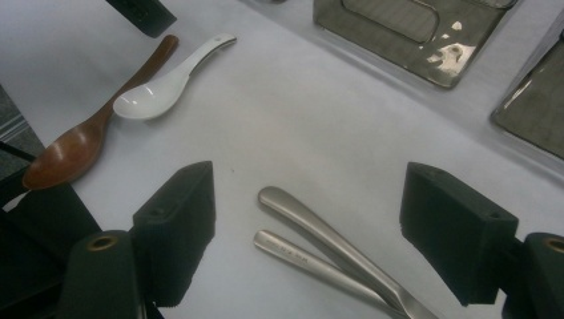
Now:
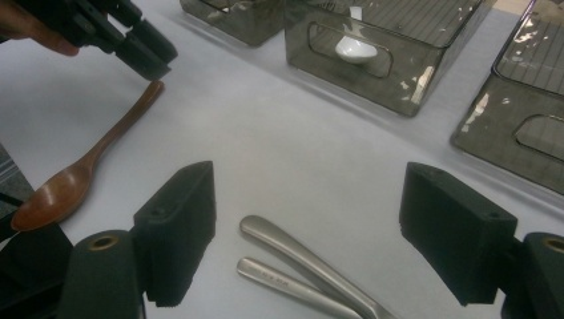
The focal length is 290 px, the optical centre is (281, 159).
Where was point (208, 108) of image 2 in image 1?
[226, 68]
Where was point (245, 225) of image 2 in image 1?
[263, 196]
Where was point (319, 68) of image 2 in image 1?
[350, 29]
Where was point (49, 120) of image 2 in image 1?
[58, 73]
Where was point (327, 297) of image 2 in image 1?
[348, 276]
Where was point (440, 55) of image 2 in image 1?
[498, 18]
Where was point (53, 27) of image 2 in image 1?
moved
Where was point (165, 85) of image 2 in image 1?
[180, 41]
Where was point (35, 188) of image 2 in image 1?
[45, 145]
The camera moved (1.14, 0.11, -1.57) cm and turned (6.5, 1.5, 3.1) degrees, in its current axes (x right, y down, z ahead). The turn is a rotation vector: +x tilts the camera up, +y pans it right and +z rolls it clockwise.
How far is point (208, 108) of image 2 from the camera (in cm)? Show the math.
Match in image 1: (226, 68)
Lens distortion: small
Corrected for the turn = (226, 68) rotated by (-6.5, -1.5, -3.1) degrees = (216, 106)
Parallax in x = 216 − 208 = 8 px, too small to triangulate
Depth ≈ 29.3 cm
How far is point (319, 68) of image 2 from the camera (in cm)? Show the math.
Match in image 1: (350, 29)
Lens distortion: small
Corrected for the turn = (350, 29) rotated by (-6.5, -1.5, -3.1) degrees = (333, 64)
Parallax in x = 333 − 319 = 14 px
Pixels from centre = 333 − 281 = 52 px
Depth = (focal length × move right − pixels from centre × move ahead) ÷ parallax = (290 × 1.14 − 52 × (-1.57)) ÷ 14 = (330.6 − (-81.64)) ÷ 14 = 412.24 ÷ 14 = 29.4 cm
